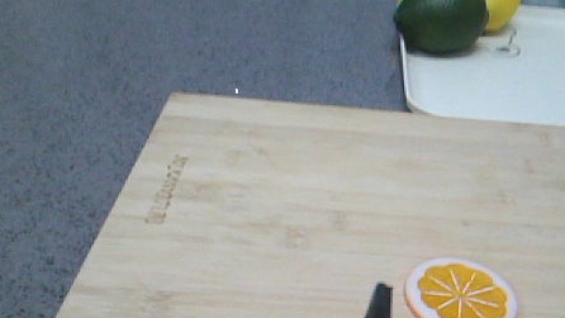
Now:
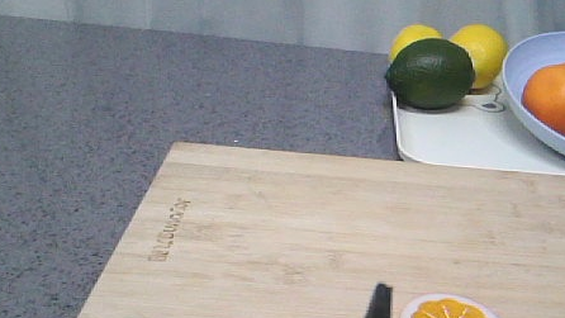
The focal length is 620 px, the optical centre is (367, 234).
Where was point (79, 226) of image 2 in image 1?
[74, 184]
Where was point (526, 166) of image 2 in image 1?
[540, 117]
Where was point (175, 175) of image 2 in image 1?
[173, 129]
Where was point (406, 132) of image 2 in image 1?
[414, 80]
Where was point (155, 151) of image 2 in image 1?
[152, 102]
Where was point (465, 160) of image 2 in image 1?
[476, 110]
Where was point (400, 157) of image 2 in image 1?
[408, 108]
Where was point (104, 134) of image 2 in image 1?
[99, 84]
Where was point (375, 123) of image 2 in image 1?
[382, 70]
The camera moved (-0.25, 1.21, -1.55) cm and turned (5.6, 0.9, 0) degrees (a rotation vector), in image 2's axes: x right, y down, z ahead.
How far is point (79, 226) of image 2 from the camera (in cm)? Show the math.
Match in image 1: (74, 184)
Lens distortion: small
Without the rotation = (74, 184) rotated by (-5.6, -0.9, 0) degrees = (63, 245)
Parallax in y = 245 - 226 = 19 px
Pixels from centre = 245 - 234 = 11 px
Depth = (focal length * move down - pixels from centre * move ahead) / parallax = (620 * 1.21 - 11 * (-1.55)) / 19 = (750.2 - (-17.05)) / 19 = 767.25 / 19 = 40.4 cm
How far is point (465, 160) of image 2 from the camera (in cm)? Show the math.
Match in image 1: (476, 110)
Lens distortion: small
Without the rotation = (476, 110) rotated by (-5.6, -0.9, 0) degrees = (464, 172)
Parallax in y = 172 - 160 = 12 px
Pixels from centre = 172 - 234 = -62 px
Depth = (focal length * move down - pixels from centre * move ahead) / parallax = (620 * 1.21 - (-62) * (-1.55)) / 12 = (750.2 - 96.1) / 12 = 654.1 / 12 = 54.5 cm
